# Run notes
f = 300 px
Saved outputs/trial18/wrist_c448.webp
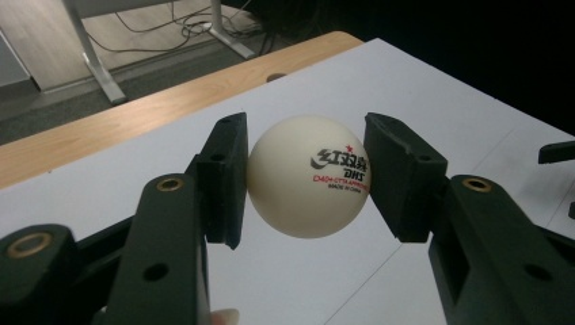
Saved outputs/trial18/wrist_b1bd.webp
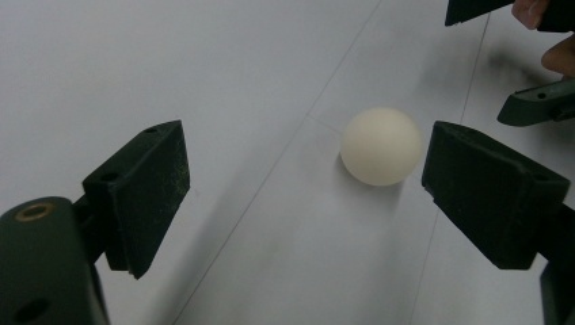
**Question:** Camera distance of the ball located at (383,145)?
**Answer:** about 134 millimetres

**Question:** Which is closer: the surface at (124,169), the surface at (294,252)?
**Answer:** the surface at (124,169)

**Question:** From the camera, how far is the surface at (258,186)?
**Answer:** about 150 millimetres

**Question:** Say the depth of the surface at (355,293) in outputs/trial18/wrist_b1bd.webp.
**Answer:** about 136 millimetres

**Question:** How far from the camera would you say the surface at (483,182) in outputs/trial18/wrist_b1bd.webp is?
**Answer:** about 76 millimetres

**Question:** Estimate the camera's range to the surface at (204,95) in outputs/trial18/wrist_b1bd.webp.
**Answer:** about 168 millimetres

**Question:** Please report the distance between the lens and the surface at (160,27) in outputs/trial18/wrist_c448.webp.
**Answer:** about 2009 millimetres

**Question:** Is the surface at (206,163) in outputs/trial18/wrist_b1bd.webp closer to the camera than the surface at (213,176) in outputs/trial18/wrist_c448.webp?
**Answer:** nope

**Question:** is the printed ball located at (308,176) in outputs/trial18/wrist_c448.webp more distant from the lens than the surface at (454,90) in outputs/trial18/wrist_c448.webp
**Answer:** nope

